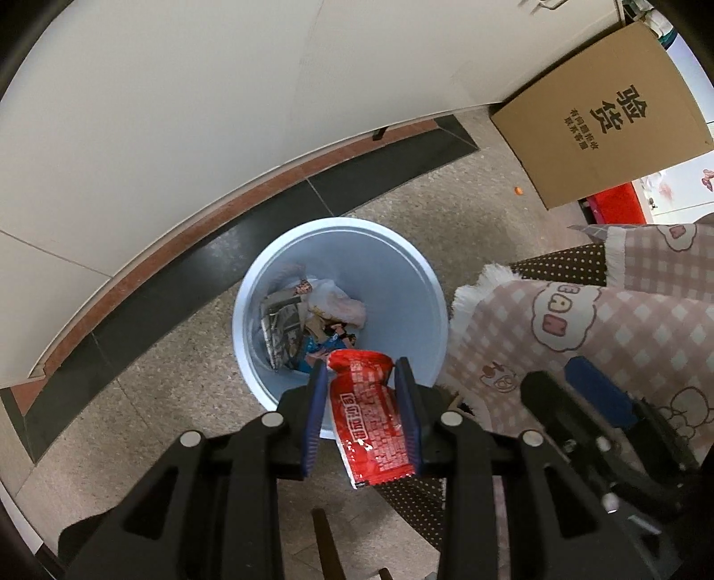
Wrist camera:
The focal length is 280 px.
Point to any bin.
x=402, y=286
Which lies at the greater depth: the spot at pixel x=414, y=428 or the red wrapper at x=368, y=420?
The red wrapper at x=368, y=420
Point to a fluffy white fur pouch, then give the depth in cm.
Not in this picture
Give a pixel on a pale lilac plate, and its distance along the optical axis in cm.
Not visible
